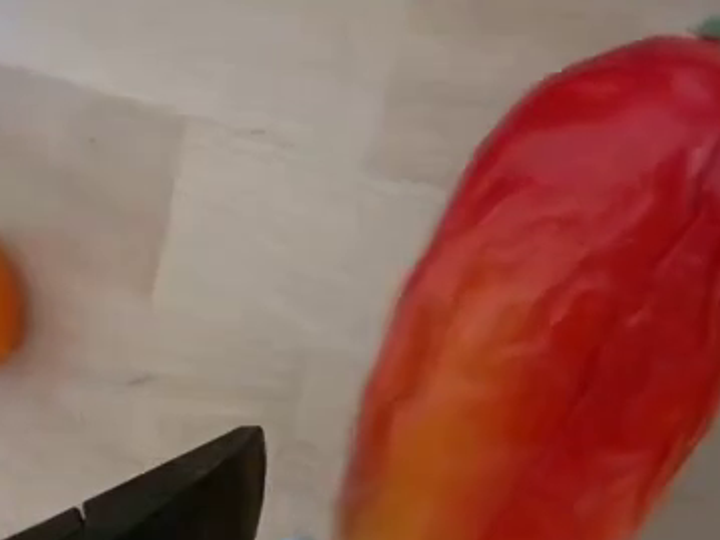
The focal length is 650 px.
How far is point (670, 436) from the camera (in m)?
0.092
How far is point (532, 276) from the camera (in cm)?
8.9
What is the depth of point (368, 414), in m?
0.106
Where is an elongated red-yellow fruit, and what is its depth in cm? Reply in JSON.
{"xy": [590, 278], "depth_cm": 8.6}
